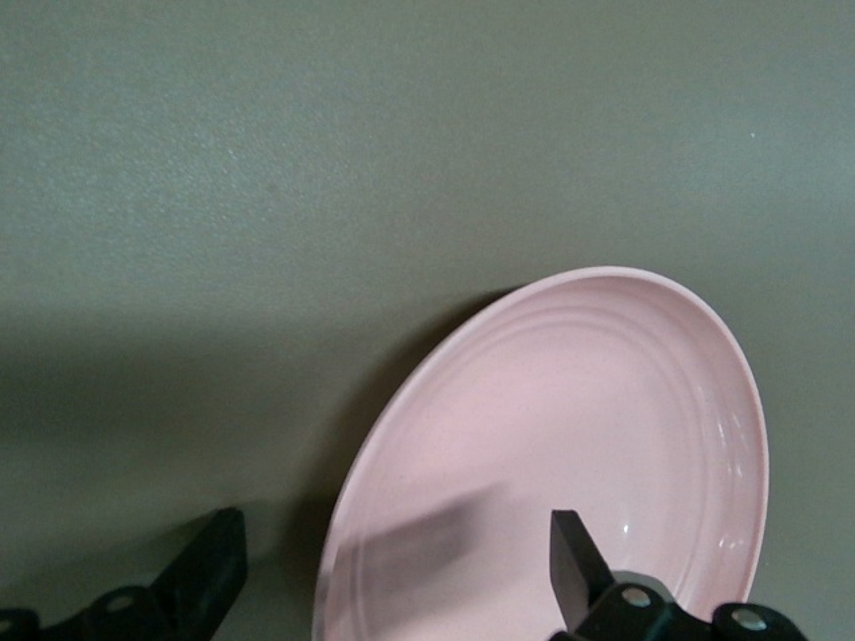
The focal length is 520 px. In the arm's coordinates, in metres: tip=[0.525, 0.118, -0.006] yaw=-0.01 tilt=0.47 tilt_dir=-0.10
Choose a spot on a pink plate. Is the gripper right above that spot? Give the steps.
Pink plate: pixel (595, 394)
Where the gripper would land: (399, 521)
Error right in the picture ≈ 0.085 m
Error up in the picture ≈ 0.030 m
Picture right, in the arm's axes = (cos(yaw), sin(yaw)) = (cos(-0.01), sin(-0.01)) = (1.000, -0.010)
Picture up, in the arm's axes = (-sin(yaw), cos(yaw)) = (0.010, 1.000)
Move = error right · picture right + error up · picture up = 0.085 · (1.000, -0.010) + 0.030 · (0.010, 1.000) = (0.085, 0.029) m
Target = tip + move = (0.525, 0.118) + (0.085, 0.029) = (0.610, 0.147) m
Distance to move = √(0.085² + 0.029²) = 0.090 m
Lined up (within 0.02 m)? 0.090 ≥ 0.02, so no
